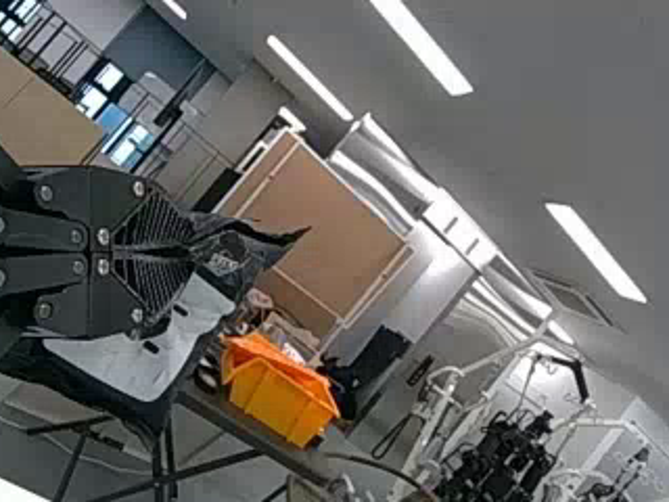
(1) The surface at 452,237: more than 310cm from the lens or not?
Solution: Yep.
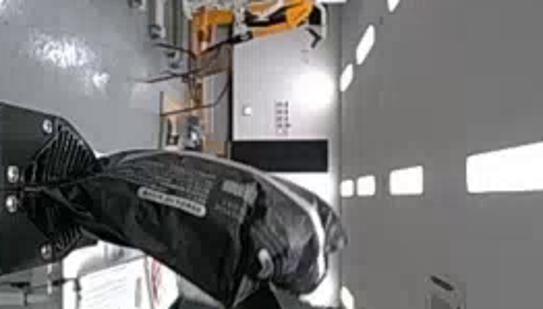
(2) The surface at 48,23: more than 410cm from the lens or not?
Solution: Nope.
